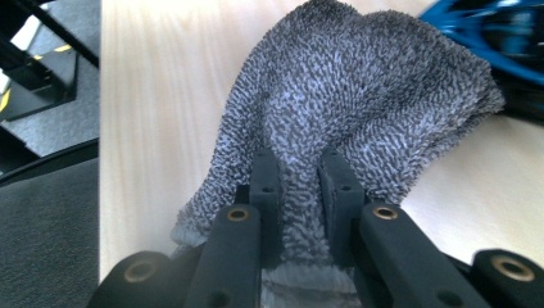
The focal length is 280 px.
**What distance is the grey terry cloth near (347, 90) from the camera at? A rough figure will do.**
0.09 meters

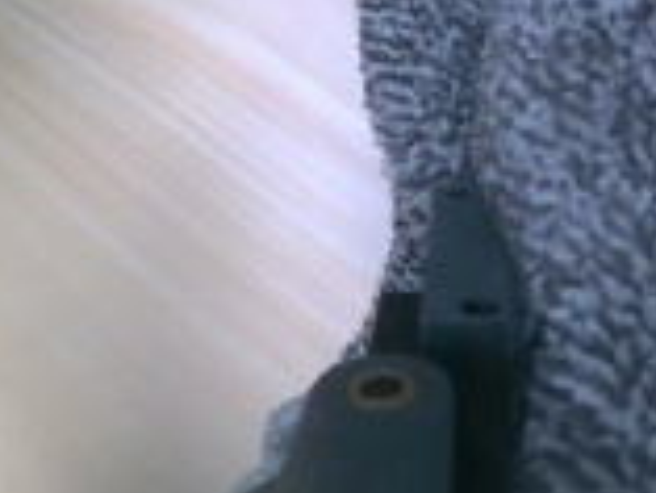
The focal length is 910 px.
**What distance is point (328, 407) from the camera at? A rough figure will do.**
0.07 meters

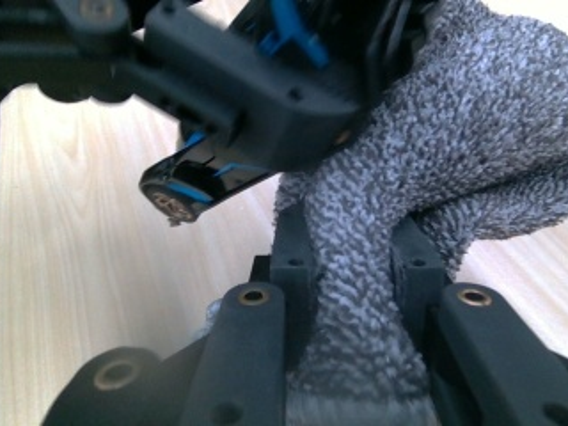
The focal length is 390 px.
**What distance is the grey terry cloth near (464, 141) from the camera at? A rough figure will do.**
0.08 meters

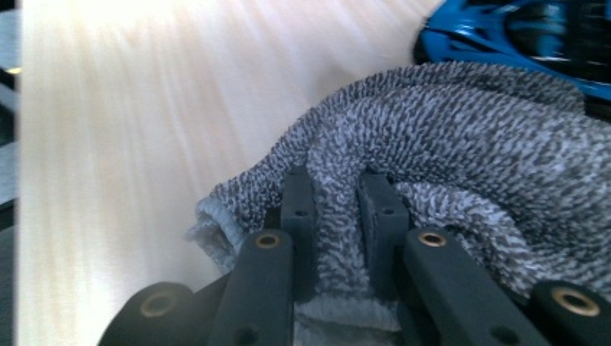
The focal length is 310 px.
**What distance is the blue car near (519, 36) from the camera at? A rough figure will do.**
0.12 meters

